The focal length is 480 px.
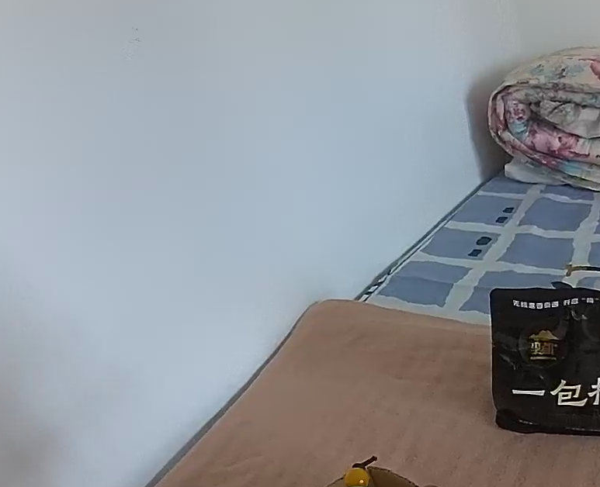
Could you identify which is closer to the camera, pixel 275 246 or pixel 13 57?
pixel 13 57

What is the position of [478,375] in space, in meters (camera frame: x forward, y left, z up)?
(0.477, -0.193, -0.138)

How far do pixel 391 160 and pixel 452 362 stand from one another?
40.7 cm

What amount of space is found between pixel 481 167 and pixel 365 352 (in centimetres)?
72.3

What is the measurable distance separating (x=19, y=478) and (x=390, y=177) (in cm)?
69.3

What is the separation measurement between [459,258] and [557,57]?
55.4 cm

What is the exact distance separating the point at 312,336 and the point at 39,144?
0.405 m

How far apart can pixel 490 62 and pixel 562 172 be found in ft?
1.188

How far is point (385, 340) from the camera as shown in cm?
57.3

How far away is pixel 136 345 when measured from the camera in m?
0.471

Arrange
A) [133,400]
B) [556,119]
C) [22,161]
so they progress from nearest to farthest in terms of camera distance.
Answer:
1. [22,161]
2. [133,400]
3. [556,119]

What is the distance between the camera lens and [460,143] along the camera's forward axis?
100.5 centimetres

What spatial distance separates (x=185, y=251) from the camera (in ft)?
1.687

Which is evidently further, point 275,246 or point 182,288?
point 275,246

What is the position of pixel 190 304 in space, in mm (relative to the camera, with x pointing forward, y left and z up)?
(521, 122, -63)

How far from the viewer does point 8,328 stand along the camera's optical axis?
0.367 meters

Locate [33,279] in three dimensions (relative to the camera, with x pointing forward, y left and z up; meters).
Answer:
(0.386, 0.240, -0.016)

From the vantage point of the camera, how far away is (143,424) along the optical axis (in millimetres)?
473

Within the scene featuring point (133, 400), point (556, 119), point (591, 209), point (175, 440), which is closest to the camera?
point (133, 400)

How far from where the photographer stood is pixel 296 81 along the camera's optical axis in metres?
0.620

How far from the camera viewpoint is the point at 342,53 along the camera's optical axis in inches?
27.07

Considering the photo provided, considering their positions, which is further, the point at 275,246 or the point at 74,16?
the point at 275,246

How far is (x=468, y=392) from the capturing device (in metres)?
0.461
